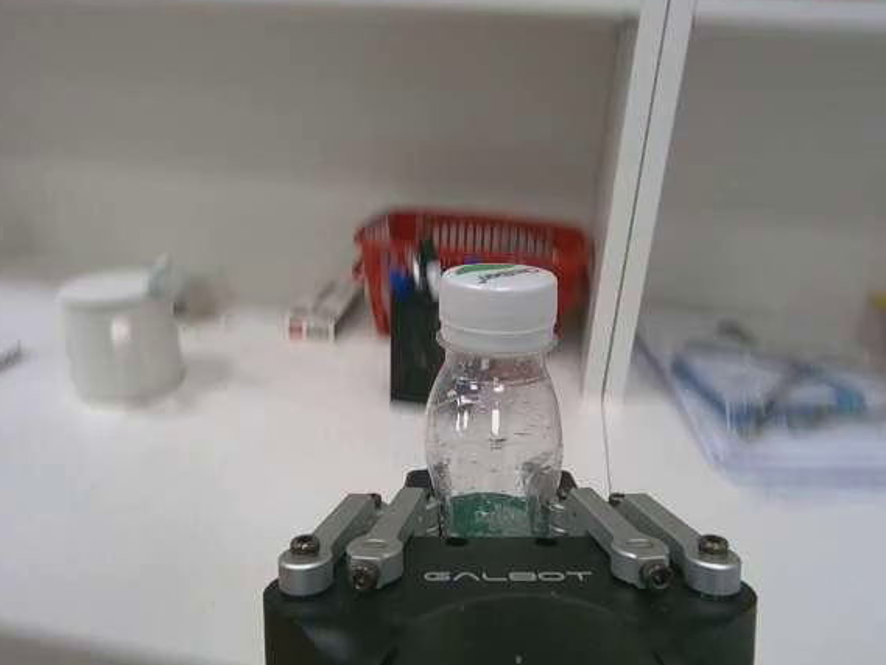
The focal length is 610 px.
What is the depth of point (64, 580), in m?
0.335
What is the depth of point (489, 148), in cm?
72.7
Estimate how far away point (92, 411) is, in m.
0.489
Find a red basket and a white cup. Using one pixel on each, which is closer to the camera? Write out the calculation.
Red basket: at (466, 237), depth ≈ 75.9 cm
White cup: at (119, 327), depth ≈ 49.2 cm
Compare the depths: 49.2 < 75.9
Closer: white cup
